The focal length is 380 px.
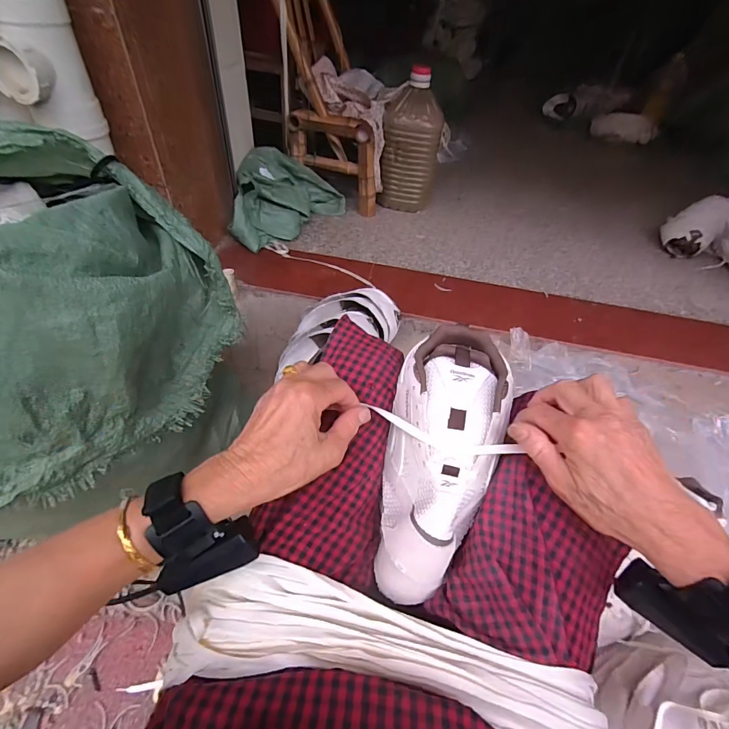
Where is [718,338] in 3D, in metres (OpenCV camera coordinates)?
(0.940, -0.070, 1.017)

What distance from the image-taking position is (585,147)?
6.629 ft

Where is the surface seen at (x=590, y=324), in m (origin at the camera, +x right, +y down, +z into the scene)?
(0.606, -0.106, 1.026)

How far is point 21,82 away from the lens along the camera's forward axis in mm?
645

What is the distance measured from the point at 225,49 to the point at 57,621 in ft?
4.28

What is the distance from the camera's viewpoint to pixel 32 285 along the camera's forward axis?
38.4cm

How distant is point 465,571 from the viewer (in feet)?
1.14

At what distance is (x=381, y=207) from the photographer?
4.518ft

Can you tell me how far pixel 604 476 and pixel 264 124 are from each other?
1489 millimetres

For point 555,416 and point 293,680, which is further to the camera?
point 555,416

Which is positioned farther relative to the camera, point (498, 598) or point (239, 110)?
point (239, 110)

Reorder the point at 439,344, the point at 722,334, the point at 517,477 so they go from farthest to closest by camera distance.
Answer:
the point at 722,334 > the point at 439,344 > the point at 517,477

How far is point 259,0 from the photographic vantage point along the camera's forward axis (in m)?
1.05

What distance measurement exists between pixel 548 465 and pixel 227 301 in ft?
1.77

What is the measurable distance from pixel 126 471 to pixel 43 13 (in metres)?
0.76

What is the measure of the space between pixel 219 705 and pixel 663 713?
1.884ft

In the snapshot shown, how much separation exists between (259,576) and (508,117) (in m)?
2.76

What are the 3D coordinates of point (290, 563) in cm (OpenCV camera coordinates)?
(-6.6, 17.6, 34.0)

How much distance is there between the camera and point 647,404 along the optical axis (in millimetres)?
870

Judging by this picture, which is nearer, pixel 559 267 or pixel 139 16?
pixel 139 16

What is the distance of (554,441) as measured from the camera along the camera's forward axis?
1.027 ft

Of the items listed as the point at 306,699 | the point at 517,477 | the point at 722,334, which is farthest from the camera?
the point at 722,334

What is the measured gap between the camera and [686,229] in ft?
4.06
